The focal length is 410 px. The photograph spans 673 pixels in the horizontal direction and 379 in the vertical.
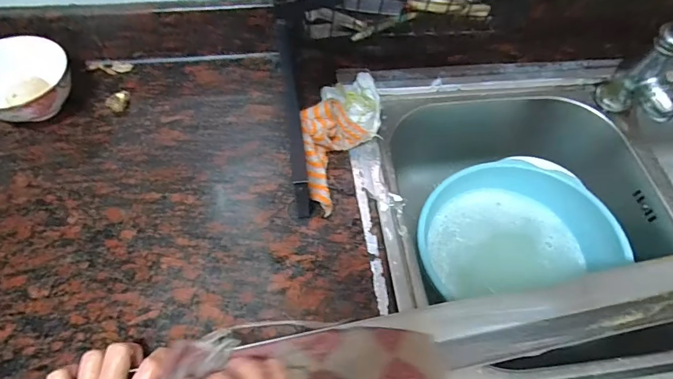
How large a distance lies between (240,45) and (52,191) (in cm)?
30.6

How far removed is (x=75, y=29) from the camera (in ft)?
1.772

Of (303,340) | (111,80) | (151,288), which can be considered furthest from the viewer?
(111,80)

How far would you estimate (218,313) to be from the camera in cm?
41.3

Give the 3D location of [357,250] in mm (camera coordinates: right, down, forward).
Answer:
(23, 68, 452)

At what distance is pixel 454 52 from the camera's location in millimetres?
642

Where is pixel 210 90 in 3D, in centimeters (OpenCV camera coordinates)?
(-17.6, -13.9, 56.8)

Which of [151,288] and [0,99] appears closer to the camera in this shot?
[151,288]

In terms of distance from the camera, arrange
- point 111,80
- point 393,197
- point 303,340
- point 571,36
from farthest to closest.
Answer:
point 571,36 → point 111,80 → point 393,197 → point 303,340

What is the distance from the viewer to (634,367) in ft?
1.345

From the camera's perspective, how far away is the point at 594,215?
1.863 ft

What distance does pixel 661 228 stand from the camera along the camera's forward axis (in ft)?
1.735

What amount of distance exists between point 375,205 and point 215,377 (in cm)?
24.7

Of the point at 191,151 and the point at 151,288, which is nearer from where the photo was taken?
the point at 151,288

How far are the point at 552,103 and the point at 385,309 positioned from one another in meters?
0.453

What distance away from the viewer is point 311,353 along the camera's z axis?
0.380 meters

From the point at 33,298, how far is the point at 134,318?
10.8cm

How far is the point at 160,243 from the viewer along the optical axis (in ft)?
1.472

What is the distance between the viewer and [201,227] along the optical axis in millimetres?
460

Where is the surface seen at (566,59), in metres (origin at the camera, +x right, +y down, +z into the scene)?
(0.370, -0.208, 0.651)

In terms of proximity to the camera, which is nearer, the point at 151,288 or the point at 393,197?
the point at 151,288

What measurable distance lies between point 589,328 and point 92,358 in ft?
1.511

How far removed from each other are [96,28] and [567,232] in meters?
0.735
